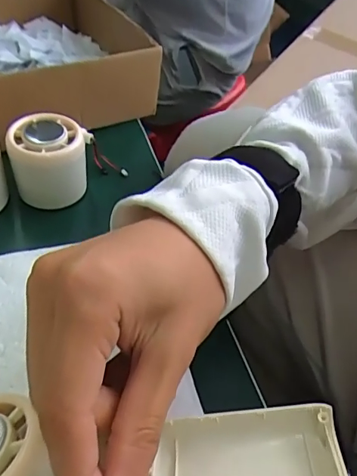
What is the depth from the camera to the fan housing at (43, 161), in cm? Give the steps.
Opposite edges: (49, 112), (49, 209)
Physical size across the line of sight ~ 7.7 cm
Size in the image = 209 - 112 = 97 px
Focal length ~ 460 px
Depth = focal length * physical size / size in the image = 460 * 7.7 / 97 = 36.5 cm
